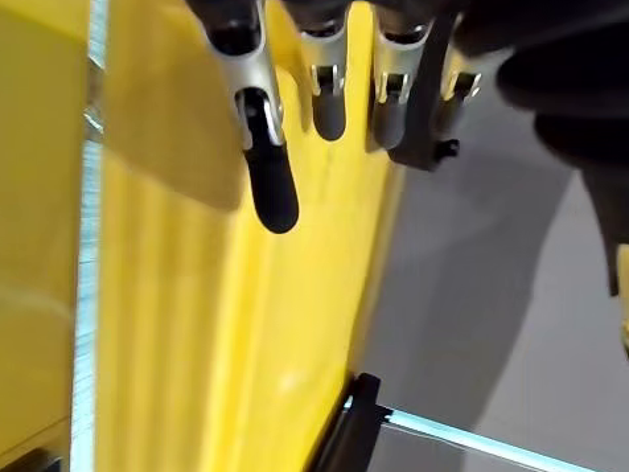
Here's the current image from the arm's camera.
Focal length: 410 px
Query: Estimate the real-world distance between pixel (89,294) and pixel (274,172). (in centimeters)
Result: Estimated: 7.7 centimetres.
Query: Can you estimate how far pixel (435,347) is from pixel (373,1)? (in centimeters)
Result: Estimated: 68.8 centimetres.
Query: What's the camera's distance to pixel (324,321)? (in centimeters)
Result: Roughly 23.9 centimetres.
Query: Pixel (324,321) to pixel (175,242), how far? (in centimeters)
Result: 13.9 centimetres or so.
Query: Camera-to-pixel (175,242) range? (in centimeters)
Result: About 11.5 centimetres from the camera.
